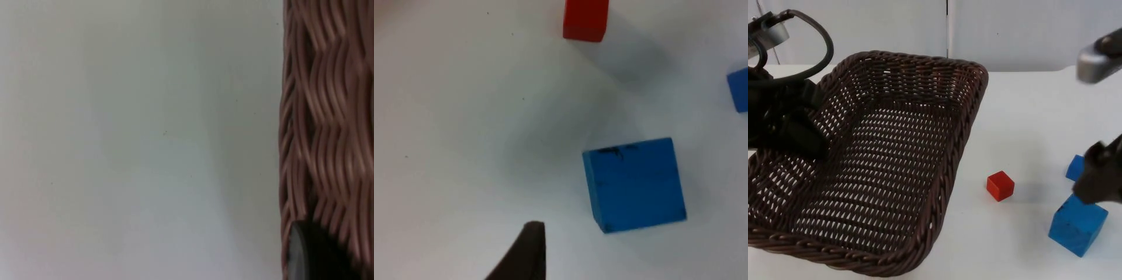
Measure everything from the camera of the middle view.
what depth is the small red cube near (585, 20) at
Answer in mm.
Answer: About 232 millimeters.
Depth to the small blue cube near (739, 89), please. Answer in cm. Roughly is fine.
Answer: About 25 centimeters.
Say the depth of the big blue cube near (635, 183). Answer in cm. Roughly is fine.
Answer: About 21 centimeters.
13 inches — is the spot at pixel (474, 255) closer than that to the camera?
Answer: Yes.
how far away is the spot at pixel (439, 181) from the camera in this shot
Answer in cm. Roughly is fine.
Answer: About 25 centimeters.
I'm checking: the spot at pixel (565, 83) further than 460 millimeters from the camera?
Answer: No.
